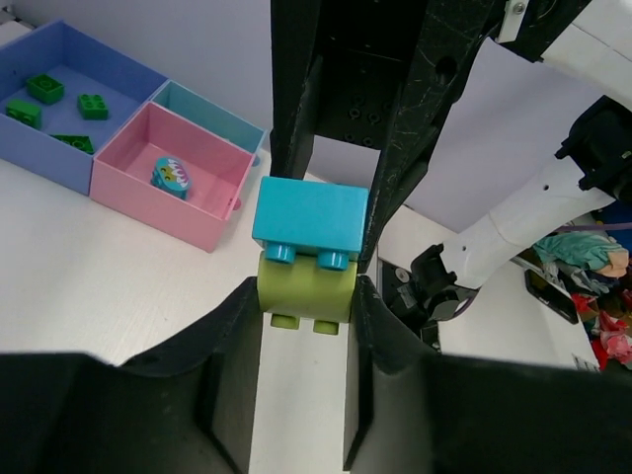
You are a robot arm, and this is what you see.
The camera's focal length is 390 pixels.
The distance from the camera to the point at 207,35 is 64 cm.
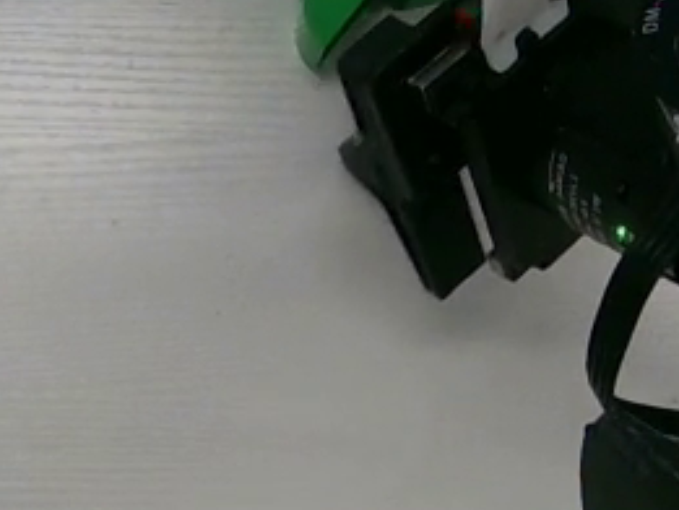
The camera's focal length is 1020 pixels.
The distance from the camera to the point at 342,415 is 39 cm.
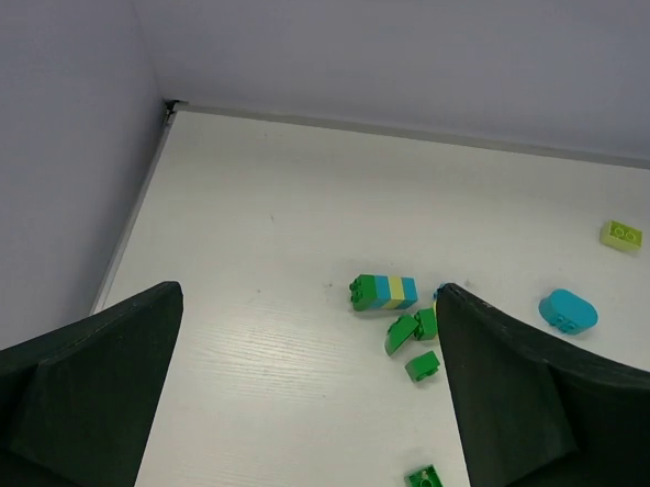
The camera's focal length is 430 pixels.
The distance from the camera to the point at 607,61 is 61 cm.
